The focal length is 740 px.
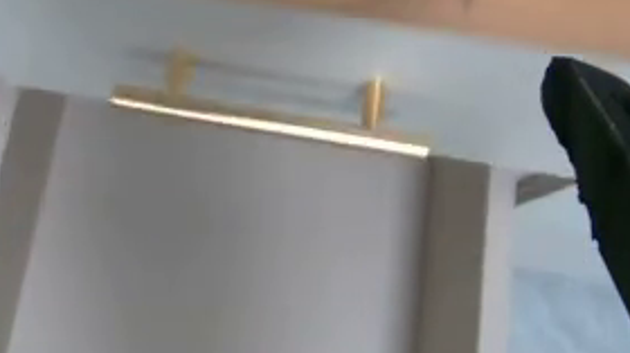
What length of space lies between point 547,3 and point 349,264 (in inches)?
16.33

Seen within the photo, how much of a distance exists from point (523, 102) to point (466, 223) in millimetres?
200

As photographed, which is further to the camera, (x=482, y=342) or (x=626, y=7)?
(x=482, y=342)

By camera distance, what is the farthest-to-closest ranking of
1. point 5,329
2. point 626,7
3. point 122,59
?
point 5,329 > point 122,59 > point 626,7

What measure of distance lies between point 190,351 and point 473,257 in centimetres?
23.8

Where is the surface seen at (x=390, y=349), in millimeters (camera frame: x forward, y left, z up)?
(646, -59, -143)

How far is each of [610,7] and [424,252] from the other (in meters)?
0.40

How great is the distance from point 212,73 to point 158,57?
0.03m

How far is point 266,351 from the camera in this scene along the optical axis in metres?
0.62

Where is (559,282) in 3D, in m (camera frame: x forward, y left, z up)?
(1.058, -0.321, -0.138)

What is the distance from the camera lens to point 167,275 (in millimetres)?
624

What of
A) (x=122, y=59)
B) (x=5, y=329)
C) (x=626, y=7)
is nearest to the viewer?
(x=626, y=7)

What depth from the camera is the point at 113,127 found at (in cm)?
62.7

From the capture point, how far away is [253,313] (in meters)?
0.63

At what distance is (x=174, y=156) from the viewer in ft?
2.11

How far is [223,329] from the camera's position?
0.62 metres

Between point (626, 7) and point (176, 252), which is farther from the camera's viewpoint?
point (176, 252)

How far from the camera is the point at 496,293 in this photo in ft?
1.76

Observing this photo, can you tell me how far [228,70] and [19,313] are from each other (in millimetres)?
318

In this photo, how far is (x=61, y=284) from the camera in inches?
23.46

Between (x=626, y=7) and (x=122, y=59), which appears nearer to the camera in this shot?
(x=626, y=7)

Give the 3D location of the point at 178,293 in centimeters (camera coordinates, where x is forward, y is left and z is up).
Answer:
(62.3, 11.6, -9.7)

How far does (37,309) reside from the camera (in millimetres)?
585
